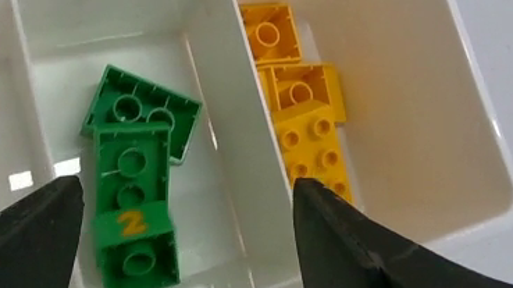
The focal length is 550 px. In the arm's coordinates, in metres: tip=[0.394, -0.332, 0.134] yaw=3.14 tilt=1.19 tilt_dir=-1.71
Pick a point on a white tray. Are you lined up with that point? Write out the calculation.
White tray: pixel (470, 102)
Spot straight below the gripper: (142, 220)
Offset right in the image ~ 0.130 m
Offset up in the image ~ 0.048 m
Image right, in the arm's axes = (cos(yaw), sin(yaw)) = (cos(3.14), sin(3.14)) = (-1.000, 0.002)
Image up, in the arm's axes = (-sin(yaw), cos(yaw)) = (-0.002, -1.000)
Move = offset right * image right + offset up * image up = 0.130 * (-1.000, 0.002) + 0.048 * (-0.002, -1.000) = (-0.130, -0.048) m
Target = tip + move = (0.394, -0.332) + (-0.130, -0.048) = (0.264, -0.380) m
Length of the move = sqrt((-0.130)**2 + (-0.048)**2) = 0.139 m
Lined up (within 0.02 m)? 0.139 >= 0.02, so no
